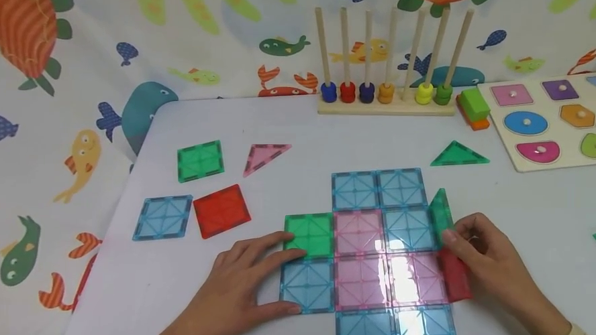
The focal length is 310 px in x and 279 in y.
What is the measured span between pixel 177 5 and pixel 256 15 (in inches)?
4.27

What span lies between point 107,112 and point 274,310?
1.472ft

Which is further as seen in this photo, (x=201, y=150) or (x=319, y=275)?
(x=201, y=150)

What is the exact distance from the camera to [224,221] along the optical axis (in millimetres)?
523

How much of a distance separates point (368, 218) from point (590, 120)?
1.486ft

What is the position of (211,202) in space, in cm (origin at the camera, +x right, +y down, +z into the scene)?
(-13.6, 6.1, 55.0)

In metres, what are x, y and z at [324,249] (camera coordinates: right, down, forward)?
(0.040, 0.133, 0.470)

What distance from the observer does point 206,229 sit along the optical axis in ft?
1.719

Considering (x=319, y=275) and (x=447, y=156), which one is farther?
(x=447, y=156)

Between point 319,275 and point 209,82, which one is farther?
point 209,82

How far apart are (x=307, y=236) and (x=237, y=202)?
0.133 m

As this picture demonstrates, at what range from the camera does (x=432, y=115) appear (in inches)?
22.03

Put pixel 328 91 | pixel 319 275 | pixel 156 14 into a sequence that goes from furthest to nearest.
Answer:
pixel 328 91
pixel 156 14
pixel 319 275

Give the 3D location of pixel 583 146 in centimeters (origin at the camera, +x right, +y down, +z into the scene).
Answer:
(48.5, -3.7, 45.6)

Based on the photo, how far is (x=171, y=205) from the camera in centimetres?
56.0

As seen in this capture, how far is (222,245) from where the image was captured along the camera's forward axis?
0.506m

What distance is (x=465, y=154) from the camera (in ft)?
1.636

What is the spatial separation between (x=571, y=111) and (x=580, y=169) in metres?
0.134

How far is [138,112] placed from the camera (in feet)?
2.123

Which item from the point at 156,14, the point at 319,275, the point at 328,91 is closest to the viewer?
the point at 319,275

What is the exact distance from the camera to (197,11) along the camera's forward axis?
48.3 cm

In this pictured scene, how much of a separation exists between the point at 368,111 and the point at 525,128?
288 millimetres

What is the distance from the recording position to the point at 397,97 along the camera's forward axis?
0.577 metres
